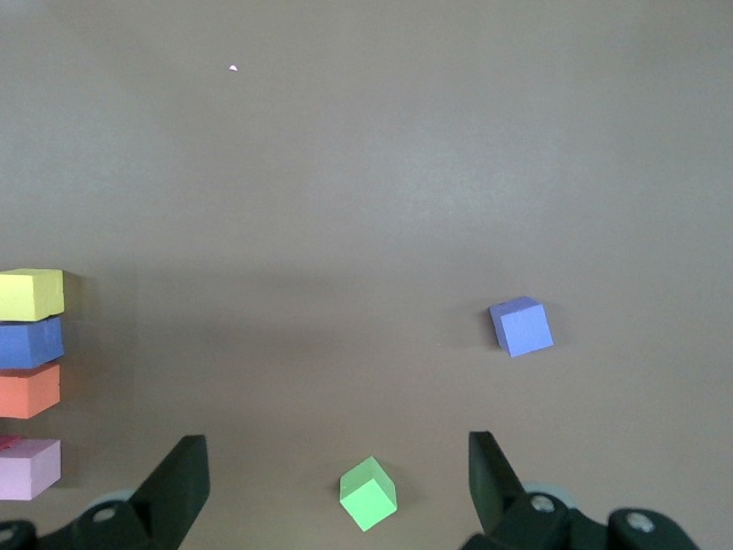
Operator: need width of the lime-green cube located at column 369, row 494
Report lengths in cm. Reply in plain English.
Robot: The lime-green cube located at column 369, row 494 is approximately 8 cm in width.
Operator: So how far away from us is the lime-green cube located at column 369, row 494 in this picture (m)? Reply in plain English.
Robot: From the lens, the lime-green cube located at column 369, row 494 is about 0.62 m away.
